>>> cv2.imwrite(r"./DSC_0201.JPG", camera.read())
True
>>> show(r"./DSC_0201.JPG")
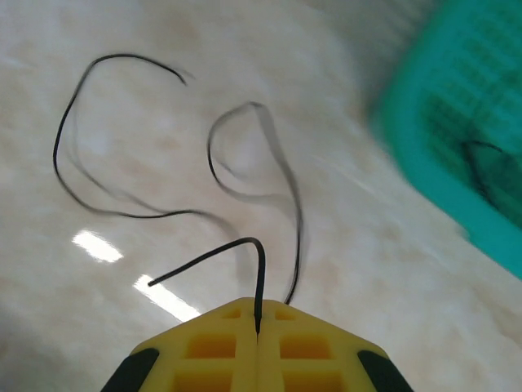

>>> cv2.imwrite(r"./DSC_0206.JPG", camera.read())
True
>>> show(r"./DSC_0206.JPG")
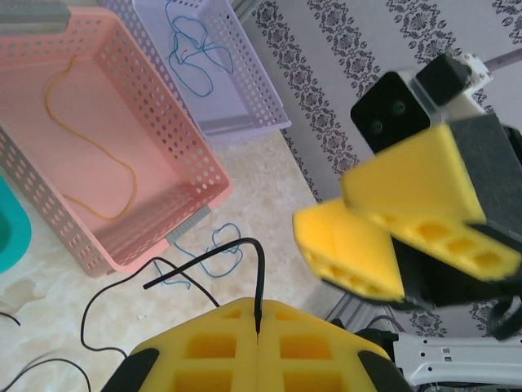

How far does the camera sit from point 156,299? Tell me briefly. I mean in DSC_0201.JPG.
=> Around 223 millimetres.
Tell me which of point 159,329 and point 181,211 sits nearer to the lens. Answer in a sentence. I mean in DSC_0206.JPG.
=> Point 159,329 is nearer the lens.
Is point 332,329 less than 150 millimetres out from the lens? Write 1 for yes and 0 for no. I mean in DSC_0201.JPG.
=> 1
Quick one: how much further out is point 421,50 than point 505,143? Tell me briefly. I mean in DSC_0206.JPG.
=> Roughly 507 millimetres.
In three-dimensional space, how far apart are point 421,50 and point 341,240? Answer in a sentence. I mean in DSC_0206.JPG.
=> My estimate is 633 millimetres.
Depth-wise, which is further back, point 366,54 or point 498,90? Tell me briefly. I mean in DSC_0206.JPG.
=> Looks like point 366,54.
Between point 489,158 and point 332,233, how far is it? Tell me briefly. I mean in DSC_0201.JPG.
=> ~132 millimetres
